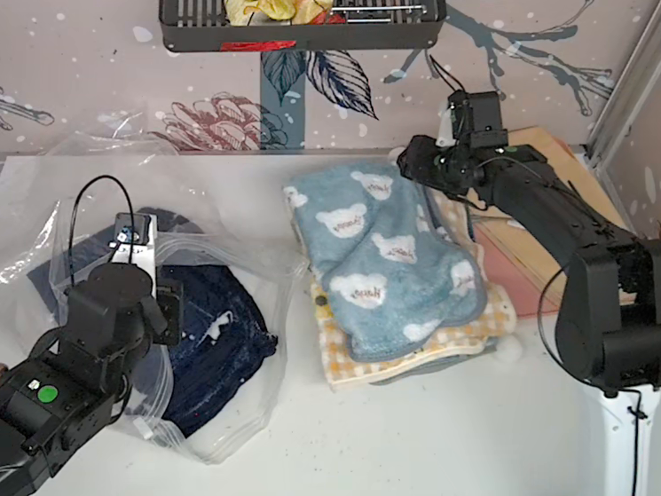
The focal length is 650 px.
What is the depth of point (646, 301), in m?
0.62
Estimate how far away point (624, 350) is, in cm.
58.8
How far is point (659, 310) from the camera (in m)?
0.59
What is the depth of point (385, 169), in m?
1.03
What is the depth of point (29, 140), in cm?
125.4
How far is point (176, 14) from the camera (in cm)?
95.1
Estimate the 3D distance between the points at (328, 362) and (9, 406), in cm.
45.0
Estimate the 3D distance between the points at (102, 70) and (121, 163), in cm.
17.8
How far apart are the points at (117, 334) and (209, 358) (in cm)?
39.9
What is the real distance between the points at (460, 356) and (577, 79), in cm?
63.1
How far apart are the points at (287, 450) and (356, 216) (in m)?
0.34
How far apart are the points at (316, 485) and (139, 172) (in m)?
0.64
